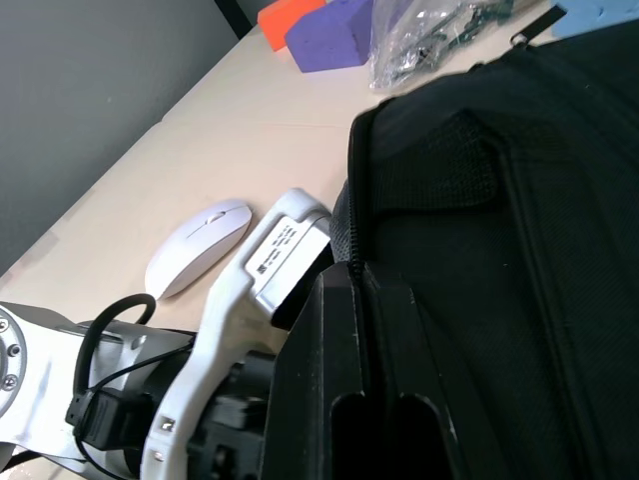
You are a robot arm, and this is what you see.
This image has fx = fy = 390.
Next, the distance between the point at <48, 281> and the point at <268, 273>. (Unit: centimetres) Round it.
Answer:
45cm
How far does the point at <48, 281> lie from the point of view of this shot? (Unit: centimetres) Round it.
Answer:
46cm
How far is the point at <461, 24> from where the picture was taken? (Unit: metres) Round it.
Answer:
0.39m
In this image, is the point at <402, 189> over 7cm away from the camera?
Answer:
yep
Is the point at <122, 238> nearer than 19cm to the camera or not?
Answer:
nope
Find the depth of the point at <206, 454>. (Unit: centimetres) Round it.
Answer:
11cm
